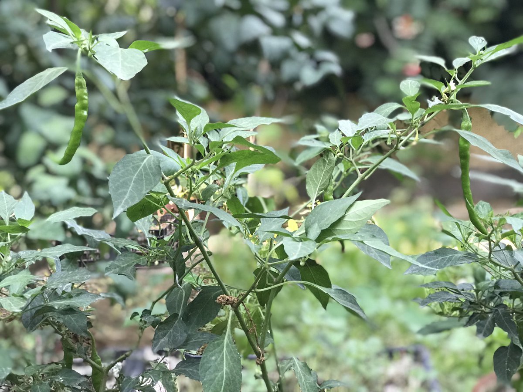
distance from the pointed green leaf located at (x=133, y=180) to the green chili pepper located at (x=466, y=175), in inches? ~12.0 in
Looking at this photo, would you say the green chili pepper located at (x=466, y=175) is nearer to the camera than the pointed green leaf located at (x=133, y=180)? No
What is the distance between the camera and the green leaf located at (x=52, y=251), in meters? ~0.667 m
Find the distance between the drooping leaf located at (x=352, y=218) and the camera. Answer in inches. ~24.6 in
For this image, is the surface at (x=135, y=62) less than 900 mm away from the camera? Yes
